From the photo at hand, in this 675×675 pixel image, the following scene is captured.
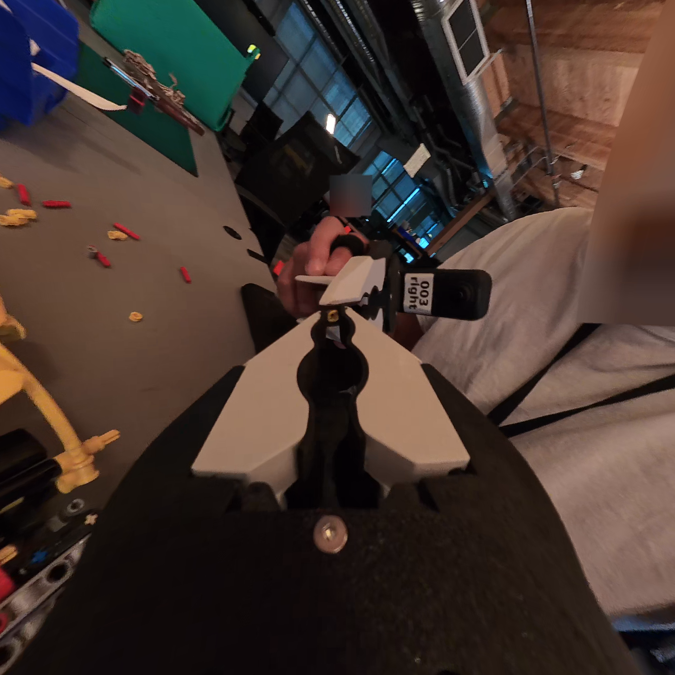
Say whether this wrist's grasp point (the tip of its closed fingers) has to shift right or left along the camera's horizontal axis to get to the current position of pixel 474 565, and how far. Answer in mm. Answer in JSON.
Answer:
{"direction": "right", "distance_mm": 22}

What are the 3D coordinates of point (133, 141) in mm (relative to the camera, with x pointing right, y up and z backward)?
(-348, 335, -482)

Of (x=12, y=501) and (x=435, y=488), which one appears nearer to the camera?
(x=435, y=488)

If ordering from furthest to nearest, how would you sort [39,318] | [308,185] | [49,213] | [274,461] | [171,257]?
1. [308,185]
2. [171,257]
3. [49,213]
4. [39,318]
5. [274,461]

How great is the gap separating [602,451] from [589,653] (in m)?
0.259

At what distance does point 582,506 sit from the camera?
21.6 cm

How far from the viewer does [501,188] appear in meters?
4.323

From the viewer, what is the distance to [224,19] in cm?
431.8

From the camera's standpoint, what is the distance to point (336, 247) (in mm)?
224

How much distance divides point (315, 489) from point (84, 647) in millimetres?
195

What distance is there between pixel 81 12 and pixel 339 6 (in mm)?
5190

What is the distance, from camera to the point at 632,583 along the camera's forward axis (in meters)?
0.194

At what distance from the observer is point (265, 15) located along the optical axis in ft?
15.365

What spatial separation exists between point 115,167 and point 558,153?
15.424 feet

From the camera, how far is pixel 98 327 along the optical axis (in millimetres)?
204

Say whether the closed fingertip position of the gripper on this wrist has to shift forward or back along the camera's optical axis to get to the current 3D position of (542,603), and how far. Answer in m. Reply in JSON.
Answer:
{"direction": "back", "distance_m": 0.111}

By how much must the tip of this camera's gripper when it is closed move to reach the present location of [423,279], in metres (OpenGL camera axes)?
(0.083, 0.041, -0.119)

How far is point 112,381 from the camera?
0.608 feet

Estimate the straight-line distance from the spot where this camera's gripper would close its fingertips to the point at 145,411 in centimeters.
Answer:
14.6

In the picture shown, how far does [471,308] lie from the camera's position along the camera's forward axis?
24.7 cm

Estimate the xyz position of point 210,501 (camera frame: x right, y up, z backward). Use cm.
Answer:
(-2.6, -3.4, -5.8)

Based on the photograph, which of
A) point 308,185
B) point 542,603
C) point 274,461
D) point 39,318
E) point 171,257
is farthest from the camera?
point 308,185

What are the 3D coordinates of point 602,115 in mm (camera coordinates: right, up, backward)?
(2804, 2357, -3002)

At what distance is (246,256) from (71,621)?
1.602ft

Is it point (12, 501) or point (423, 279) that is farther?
point (423, 279)

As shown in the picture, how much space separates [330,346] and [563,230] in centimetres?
31.0

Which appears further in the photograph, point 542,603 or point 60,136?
point 60,136
